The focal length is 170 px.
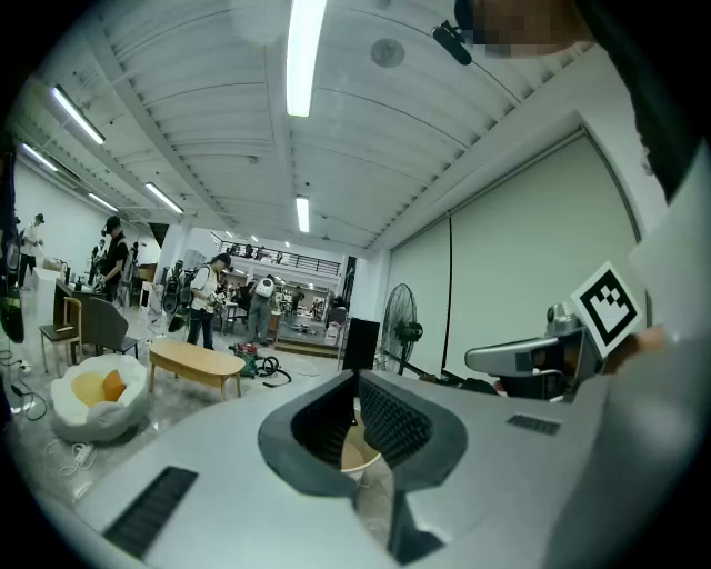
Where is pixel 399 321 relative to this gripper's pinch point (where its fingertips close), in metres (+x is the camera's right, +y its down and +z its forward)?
(0.393, 0.273, 1.353)

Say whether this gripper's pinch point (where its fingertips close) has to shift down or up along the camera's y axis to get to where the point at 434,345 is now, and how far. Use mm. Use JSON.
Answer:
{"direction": "down", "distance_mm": 737}

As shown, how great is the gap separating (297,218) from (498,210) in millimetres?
3610

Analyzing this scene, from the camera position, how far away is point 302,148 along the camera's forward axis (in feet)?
5.77

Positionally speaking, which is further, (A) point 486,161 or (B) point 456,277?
(B) point 456,277

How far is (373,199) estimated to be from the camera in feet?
8.78

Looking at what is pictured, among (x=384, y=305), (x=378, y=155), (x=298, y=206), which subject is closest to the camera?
(x=378, y=155)

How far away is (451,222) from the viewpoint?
2070mm

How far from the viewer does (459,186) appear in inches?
64.42

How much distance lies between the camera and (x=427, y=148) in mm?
1543

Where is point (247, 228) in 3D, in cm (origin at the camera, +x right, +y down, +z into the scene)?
(-305.9, -163.1, 417.4)

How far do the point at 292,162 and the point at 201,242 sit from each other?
16.213ft

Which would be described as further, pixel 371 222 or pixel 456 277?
pixel 371 222

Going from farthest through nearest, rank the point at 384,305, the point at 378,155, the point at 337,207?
the point at 384,305
the point at 337,207
the point at 378,155

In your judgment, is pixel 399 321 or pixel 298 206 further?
pixel 298 206

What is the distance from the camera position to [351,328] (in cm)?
220.8

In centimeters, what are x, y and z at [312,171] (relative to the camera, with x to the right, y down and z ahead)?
(-62.4, -169.4, 217.9)

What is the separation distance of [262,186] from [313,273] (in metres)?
3.23

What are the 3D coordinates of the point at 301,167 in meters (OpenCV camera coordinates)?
(-0.775, -1.730, 2.097)

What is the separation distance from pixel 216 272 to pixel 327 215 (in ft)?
7.67

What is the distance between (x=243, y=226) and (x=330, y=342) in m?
4.08

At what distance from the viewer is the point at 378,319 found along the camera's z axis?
366.3 cm

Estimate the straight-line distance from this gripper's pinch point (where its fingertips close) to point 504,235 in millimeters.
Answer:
1938

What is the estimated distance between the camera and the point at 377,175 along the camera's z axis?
2.13 metres

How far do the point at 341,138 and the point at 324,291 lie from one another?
4.49 metres

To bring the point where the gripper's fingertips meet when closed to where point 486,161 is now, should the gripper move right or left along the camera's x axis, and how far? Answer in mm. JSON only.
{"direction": "right", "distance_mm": 1304}

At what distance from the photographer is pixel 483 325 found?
4.631 ft
